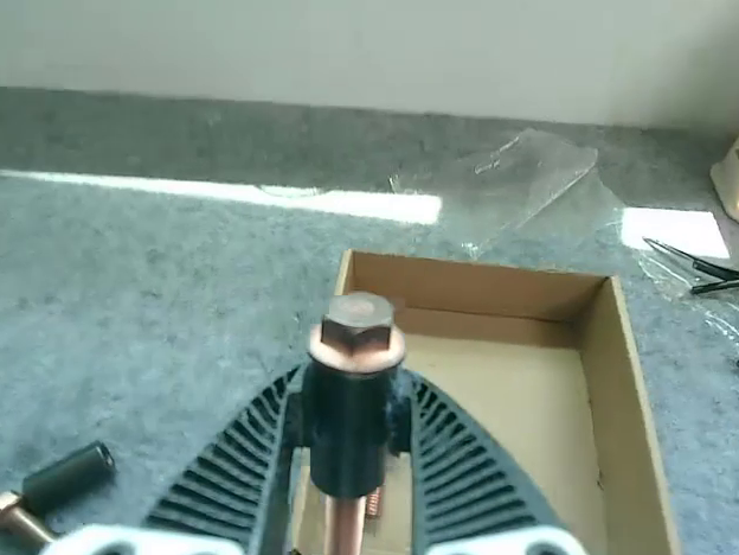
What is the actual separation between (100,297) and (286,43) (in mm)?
234

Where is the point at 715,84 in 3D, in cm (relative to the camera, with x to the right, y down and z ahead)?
(28.0, -15.6, 42.6)

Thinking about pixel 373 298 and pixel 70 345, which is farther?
pixel 70 345

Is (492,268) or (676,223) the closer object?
(492,268)

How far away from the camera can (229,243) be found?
1.168ft

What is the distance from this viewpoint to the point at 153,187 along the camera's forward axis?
0.38 metres

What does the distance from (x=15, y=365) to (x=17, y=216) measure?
4.68 inches

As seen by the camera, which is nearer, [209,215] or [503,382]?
[503,382]

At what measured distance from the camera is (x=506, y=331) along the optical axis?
0.32 metres

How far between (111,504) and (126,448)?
0.03 meters

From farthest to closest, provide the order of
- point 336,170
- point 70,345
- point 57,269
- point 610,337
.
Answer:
1. point 336,170
2. point 57,269
3. point 70,345
4. point 610,337

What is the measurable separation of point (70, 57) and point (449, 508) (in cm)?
47.9

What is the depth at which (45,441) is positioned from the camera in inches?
10.58

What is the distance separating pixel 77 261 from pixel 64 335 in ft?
0.18

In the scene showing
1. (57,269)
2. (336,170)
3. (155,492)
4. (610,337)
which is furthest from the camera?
(336,170)

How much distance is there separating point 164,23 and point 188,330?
24.7 centimetres

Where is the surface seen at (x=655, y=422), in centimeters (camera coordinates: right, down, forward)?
(15.8, 8.0, 29.4)

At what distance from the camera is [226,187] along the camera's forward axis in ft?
1.27

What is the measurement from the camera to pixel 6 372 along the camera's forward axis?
0.951 ft

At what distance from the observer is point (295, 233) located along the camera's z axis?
36.5 centimetres

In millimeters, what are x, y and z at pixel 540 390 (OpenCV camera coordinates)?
(97, 64, 301)

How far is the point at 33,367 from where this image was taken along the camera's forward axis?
0.962 feet

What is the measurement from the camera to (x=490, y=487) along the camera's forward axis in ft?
0.29
